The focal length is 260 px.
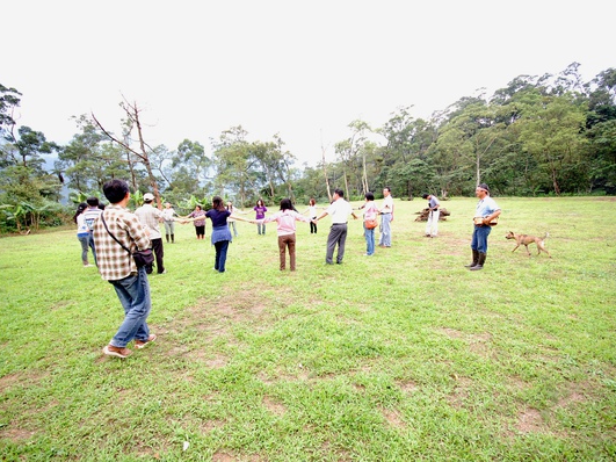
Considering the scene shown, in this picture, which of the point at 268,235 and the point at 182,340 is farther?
the point at 268,235

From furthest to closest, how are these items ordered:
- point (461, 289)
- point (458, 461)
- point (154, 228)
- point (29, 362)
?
1. point (154, 228)
2. point (461, 289)
3. point (29, 362)
4. point (458, 461)

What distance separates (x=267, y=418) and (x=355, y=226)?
12.2 m

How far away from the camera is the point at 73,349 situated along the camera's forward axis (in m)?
3.58

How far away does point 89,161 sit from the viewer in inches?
1129

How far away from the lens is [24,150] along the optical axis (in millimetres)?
30966

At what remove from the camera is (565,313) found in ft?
13.4

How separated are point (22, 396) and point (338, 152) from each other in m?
48.4

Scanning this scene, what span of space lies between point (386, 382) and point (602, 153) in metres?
38.3

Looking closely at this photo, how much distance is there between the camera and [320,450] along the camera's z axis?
82.0 inches

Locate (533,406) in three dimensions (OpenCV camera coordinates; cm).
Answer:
(212, 165, 247)

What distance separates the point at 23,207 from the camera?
20.0 meters

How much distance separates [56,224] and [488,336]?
31.5 m

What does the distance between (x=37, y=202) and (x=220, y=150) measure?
21350mm

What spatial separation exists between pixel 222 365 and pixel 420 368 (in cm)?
232

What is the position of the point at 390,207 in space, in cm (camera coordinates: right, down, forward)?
(272, -79, 866)

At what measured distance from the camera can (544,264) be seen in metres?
6.51

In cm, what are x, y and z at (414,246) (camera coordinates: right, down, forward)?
(368, 54, 903)

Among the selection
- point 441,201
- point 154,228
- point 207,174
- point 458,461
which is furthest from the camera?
point 207,174

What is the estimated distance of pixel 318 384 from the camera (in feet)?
9.06

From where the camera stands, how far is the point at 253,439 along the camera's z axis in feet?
7.19

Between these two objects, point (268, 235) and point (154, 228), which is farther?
point (268, 235)

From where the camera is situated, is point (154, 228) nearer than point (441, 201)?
Yes
